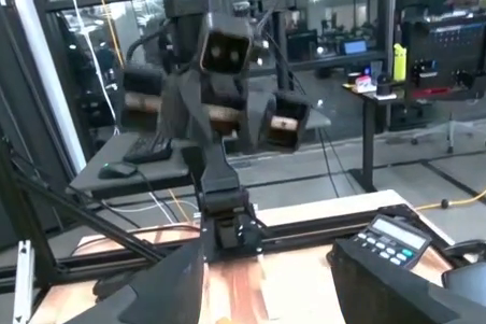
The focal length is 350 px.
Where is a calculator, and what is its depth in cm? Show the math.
Pixel: (388, 239)
Edge pixels: (367, 227), (422, 254)
Size in pixels = √((422 − 367)² + (254 − 227)²) = 61 px
Physical size ≈ 10.7 cm
Depth = focal length × physical size / size in pixels = 350 × 10.7 / 61 = 61.4 cm
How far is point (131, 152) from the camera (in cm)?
112.1
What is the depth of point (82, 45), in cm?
326.8
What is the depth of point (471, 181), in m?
2.611
